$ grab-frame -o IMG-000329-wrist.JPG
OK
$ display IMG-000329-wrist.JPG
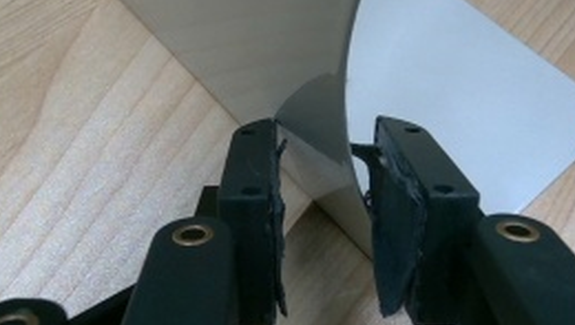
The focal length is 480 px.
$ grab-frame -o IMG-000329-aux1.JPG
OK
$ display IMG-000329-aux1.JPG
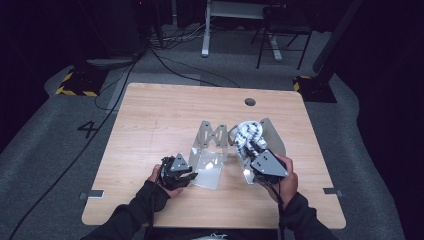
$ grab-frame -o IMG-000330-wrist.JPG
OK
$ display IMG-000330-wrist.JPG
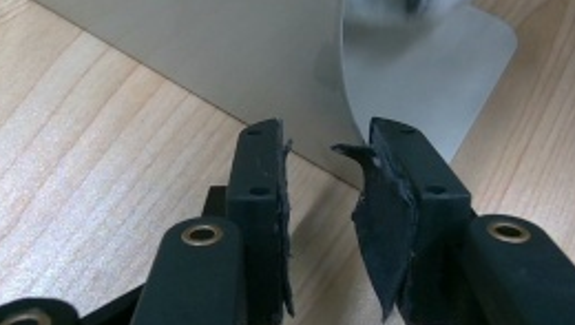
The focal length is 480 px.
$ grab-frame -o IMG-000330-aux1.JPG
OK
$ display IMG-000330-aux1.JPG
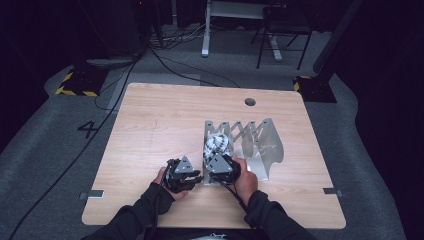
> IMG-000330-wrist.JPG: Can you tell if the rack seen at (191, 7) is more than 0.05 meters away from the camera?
yep
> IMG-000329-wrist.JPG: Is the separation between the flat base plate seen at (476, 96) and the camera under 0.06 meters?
nope
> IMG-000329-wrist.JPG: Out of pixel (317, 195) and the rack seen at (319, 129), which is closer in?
the rack seen at (319, 129)
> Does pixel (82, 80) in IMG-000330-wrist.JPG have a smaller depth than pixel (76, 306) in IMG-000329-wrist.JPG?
nope
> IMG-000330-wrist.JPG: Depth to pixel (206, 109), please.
around 0.133 meters
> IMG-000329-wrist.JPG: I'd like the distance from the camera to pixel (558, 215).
around 0.118 meters
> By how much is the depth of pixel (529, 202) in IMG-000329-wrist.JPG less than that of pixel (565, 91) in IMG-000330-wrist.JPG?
0.025 meters
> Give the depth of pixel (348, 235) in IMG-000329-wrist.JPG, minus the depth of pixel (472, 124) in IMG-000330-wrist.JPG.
-0.022 meters
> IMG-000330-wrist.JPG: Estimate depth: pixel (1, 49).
around 0.140 meters
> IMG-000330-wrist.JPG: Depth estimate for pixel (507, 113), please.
around 0.139 meters
